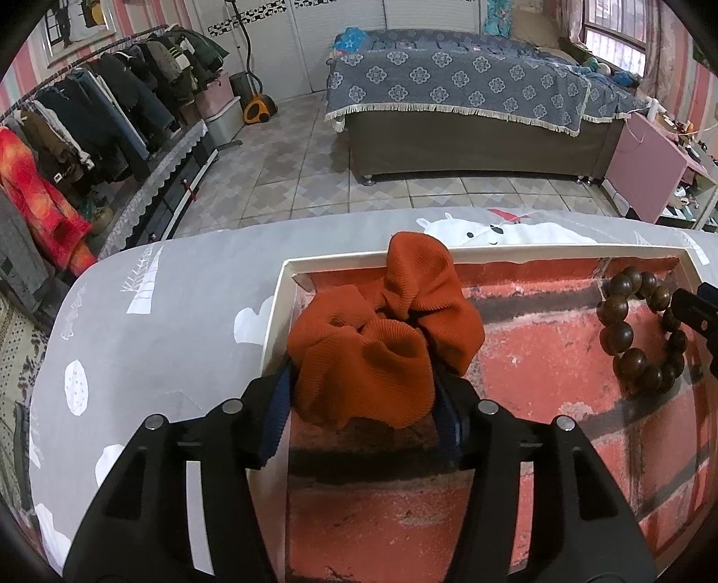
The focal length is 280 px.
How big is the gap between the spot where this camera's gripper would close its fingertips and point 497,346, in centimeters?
7.5

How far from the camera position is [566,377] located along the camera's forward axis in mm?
116

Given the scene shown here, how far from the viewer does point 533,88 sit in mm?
837

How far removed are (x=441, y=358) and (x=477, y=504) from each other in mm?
70

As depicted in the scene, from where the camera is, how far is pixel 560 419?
6.1cm

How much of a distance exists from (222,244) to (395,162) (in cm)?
127.8

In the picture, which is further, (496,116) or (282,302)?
(496,116)

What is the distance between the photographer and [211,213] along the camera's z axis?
152.5 centimetres

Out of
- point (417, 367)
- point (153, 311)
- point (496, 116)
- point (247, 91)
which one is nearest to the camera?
point (417, 367)

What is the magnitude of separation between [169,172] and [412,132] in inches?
58.80

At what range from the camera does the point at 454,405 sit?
0.079m

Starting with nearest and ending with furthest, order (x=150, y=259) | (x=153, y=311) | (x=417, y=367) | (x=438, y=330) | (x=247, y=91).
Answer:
(x=417, y=367)
(x=438, y=330)
(x=153, y=311)
(x=150, y=259)
(x=247, y=91)

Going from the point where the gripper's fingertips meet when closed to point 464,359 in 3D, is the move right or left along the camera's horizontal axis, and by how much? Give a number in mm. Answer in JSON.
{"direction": "right", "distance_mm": 45}

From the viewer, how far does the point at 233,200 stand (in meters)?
1.556

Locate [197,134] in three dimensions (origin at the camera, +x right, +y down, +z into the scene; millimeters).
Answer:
(-1246, -1165, 1637)

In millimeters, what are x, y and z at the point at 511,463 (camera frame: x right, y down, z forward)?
(39, 45, 51)

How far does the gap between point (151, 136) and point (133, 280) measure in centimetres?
159.0

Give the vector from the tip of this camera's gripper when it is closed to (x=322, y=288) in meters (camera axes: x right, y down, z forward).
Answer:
(-0.021, -0.033, 0.028)

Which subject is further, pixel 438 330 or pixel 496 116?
pixel 496 116

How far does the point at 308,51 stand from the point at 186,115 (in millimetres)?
1467

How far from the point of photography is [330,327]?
10.2cm

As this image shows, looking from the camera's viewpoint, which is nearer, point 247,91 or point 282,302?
point 282,302

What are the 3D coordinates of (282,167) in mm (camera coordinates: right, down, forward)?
(-506, -788, 1673)

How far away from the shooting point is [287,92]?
96.89 inches

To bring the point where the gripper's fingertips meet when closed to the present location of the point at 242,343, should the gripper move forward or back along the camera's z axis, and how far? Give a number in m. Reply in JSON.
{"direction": "forward", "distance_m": 0.025}

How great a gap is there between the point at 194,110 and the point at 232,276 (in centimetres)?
243.0

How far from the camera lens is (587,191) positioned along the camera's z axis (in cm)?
124.9
